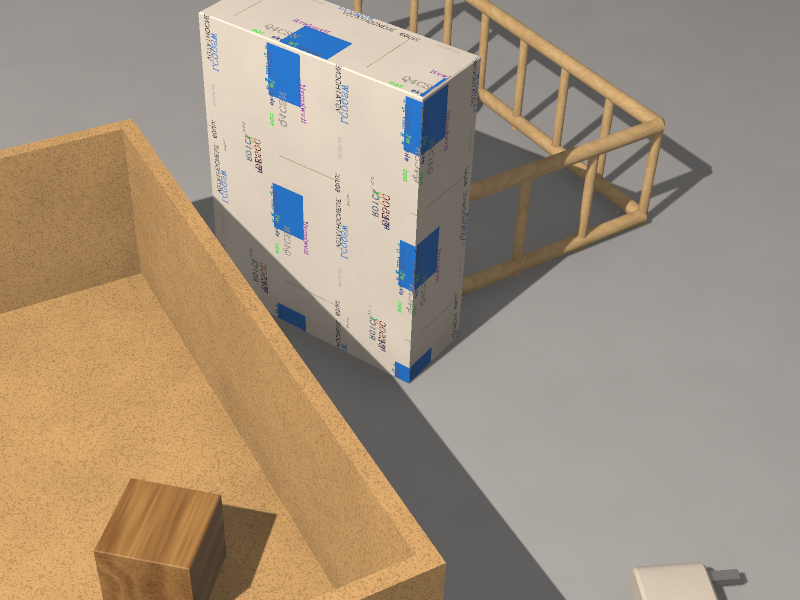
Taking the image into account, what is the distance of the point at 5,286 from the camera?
817mm

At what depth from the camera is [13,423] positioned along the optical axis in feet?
2.465

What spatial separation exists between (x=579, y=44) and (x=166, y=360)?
1.783 ft

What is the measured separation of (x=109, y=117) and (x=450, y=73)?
17.19 inches

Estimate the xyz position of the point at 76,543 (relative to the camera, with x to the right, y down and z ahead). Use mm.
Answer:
(-177, 133, 683)

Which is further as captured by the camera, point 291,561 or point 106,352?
point 106,352

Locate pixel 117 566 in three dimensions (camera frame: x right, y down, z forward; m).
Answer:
(-0.141, 0.133, 0.622)

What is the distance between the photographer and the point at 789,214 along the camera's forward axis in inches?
37.37

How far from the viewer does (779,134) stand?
1037mm

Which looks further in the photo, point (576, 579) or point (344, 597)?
point (576, 579)

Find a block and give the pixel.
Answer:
(161, 544)

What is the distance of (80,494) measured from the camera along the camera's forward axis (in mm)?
710

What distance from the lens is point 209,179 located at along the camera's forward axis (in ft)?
3.152

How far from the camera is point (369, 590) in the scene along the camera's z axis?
20.57 inches

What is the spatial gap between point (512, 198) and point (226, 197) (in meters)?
0.250

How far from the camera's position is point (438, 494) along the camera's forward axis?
722 millimetres

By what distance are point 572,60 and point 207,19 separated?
0.321 meters

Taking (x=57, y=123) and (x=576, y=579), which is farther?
(x=57, y=123)
